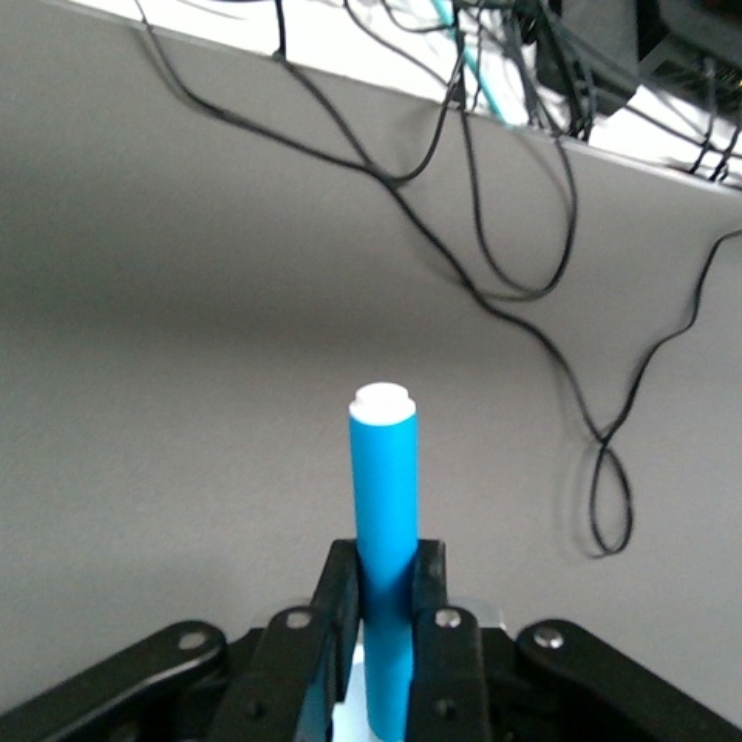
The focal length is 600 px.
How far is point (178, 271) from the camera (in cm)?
31.7
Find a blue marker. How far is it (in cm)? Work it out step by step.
Location: (384, 493)
Opposite edges: (360, 563), (414, 560)
Span in pixels = √((414 - 360)² + (563 - 560)²) = 54 px
Actual span ≈ 1.3 cm
Depth = focal length · actual span / span in pixels = 600 · 1.3 / 54 = 14.4 cm
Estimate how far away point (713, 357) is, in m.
0.486
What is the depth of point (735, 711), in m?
0.401
